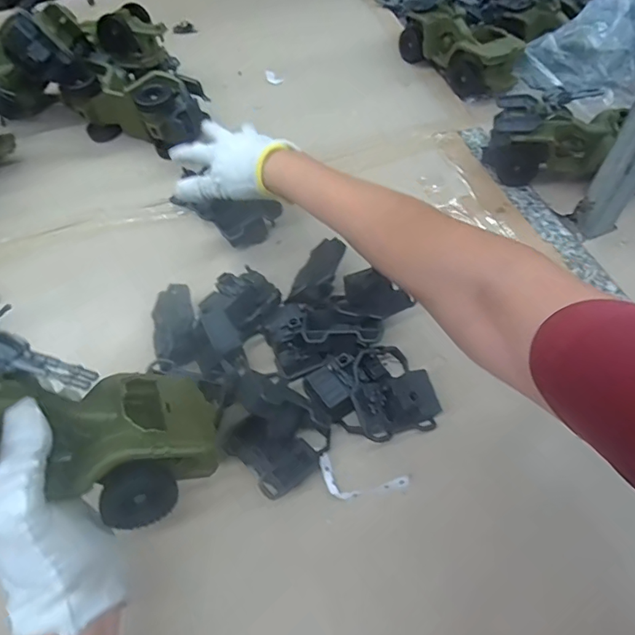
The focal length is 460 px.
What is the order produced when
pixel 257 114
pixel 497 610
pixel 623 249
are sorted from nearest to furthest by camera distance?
pixel 497 610 → pixel 623 249 → pixel 257 114

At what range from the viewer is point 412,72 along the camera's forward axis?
0.66 metres

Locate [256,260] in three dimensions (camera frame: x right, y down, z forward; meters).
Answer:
(-0.066, -0.063, 0.509)

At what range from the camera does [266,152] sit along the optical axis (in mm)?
427

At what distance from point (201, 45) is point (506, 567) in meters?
0.82

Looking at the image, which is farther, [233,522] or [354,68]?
[354,68]

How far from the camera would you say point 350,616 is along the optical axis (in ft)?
1.17

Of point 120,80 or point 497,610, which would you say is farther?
point 120,80

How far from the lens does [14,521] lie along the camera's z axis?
9.39 inches

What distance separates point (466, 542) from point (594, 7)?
2.174 feet

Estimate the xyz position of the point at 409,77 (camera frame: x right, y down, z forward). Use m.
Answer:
(0.134, -0.349, 0.657)

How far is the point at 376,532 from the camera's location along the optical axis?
379 millimetres

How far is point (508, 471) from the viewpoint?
37.1 centimetres

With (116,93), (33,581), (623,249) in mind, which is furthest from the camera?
(116,93)

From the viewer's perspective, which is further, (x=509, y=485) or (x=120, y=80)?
(x=120, y=80)

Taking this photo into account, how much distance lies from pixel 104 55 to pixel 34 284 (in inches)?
13.33

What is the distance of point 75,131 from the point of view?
0.64 m

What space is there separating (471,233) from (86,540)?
0.965 feet

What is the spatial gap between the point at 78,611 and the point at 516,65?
0.71 metres

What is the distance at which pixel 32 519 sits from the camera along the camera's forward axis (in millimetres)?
245

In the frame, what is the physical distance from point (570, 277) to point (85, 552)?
12.52 inches

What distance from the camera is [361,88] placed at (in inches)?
25.27

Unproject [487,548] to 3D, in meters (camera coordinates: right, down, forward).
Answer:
(0.133, 0.180, 0.363)
